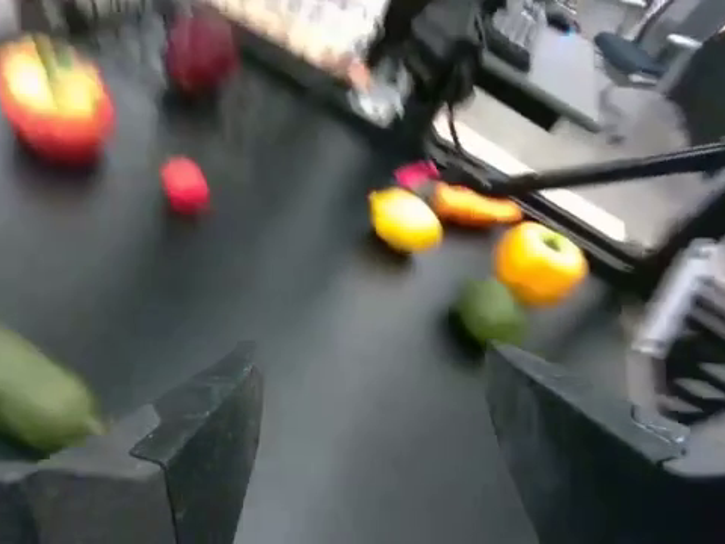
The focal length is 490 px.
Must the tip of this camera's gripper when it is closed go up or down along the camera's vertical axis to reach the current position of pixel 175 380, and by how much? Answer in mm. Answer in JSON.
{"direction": "down", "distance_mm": 51}

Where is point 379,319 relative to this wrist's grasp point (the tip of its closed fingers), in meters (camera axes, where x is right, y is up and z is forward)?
(0.011, -0.021, 0.317)

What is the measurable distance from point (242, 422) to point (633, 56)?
5.67 m

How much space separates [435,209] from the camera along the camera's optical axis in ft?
1.86

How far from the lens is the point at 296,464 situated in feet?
1.01

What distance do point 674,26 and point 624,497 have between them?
221.41 inches

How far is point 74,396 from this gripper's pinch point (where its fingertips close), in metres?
0.21

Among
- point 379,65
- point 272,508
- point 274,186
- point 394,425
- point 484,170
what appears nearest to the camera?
point 272,508

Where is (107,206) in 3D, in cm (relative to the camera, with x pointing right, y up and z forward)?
(-20.7, 5.3, 38.5)

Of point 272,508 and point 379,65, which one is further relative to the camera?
point 379,65

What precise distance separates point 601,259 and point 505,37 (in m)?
0.47

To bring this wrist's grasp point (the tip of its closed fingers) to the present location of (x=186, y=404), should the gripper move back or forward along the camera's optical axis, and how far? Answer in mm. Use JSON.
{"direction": "back", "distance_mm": 37}

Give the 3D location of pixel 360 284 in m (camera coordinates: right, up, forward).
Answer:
(-0.003, -0.012, 0.446)

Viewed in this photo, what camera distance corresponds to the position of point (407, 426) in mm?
365

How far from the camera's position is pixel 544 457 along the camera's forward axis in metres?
0.08

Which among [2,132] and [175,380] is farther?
[2,132]

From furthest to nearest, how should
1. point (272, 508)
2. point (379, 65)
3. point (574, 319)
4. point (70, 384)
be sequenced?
point (379, 65), point (574, 319), point (272, 508), point (70, 384)

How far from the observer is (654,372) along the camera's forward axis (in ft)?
1.83

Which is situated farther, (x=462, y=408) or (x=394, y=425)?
(x=462, y=408)

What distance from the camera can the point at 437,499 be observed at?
33.6 centimetres

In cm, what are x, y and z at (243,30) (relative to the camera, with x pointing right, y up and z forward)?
(-16.4, 33.3, 66.8)

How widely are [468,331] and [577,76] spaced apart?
86.7cm

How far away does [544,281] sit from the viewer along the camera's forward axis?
0.49 m

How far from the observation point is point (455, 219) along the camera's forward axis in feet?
1.91

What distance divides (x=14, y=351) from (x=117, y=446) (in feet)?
0.82

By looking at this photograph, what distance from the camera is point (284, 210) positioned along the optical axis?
473 mm

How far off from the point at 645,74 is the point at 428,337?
17.418 feet
